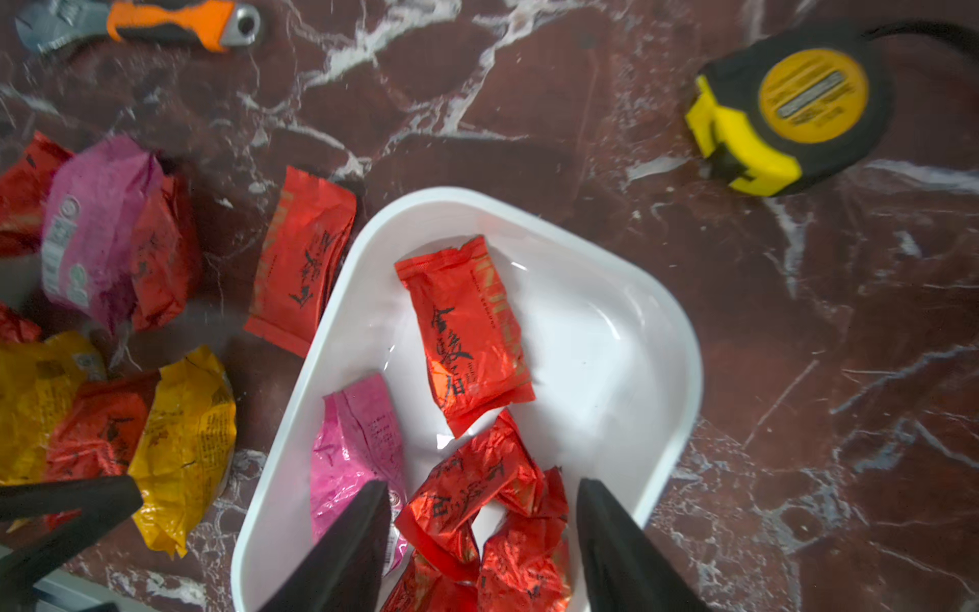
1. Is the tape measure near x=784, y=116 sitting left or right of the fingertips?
right
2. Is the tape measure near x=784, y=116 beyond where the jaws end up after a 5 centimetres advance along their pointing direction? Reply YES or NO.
YES
